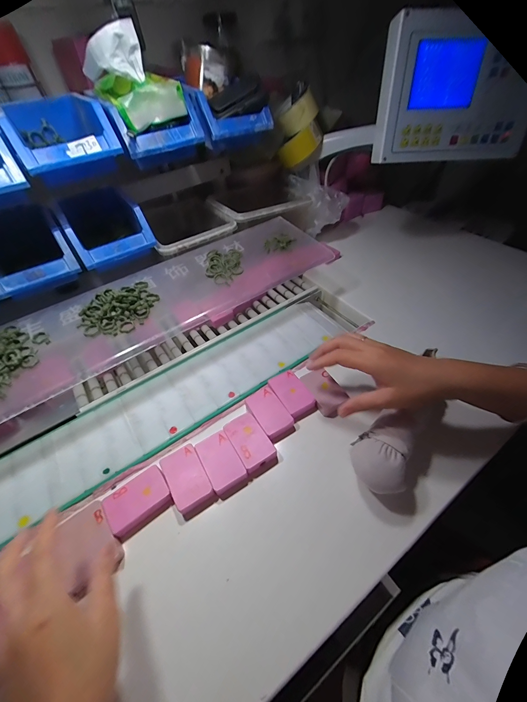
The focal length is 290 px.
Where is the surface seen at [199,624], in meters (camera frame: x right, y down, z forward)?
(-0.063, 0.270, 0.285)

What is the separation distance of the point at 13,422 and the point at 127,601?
12.57 inches

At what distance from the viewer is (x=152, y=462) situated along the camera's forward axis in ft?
1.24

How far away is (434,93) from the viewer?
0.44 m

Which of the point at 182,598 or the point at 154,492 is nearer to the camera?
the point at 182,598

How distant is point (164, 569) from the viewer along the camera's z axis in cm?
30.8

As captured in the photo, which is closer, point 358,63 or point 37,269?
point 37,269

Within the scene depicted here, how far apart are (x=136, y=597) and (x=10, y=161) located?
52.3 centimetres

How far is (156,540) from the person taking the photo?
0.32 meters

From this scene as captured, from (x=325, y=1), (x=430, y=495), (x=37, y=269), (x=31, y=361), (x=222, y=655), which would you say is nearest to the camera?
(x=222, y=655)

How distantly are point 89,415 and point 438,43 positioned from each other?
710 millimetres

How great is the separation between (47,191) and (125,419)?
0.42 m

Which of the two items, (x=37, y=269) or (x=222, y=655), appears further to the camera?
(x=37, y=269)

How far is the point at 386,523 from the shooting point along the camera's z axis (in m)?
0.32

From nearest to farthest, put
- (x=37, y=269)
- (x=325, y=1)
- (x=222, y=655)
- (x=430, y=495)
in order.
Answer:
(x=222, y=655) < (x=430, y=495) < (x=37, y=269) < (x=325, y=1)

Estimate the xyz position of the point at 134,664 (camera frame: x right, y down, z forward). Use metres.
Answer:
(-0.116, 0.281, 0.258)

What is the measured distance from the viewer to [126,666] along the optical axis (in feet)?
0.84

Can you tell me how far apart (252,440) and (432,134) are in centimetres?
54.6

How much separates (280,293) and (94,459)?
1.417 ft

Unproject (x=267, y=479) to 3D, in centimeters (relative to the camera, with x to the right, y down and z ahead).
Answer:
(0.5, 16.0, 35.9)

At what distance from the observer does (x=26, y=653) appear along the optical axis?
0.19 metres

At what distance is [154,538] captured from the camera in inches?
12.76

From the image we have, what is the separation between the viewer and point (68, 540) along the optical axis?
310 mm
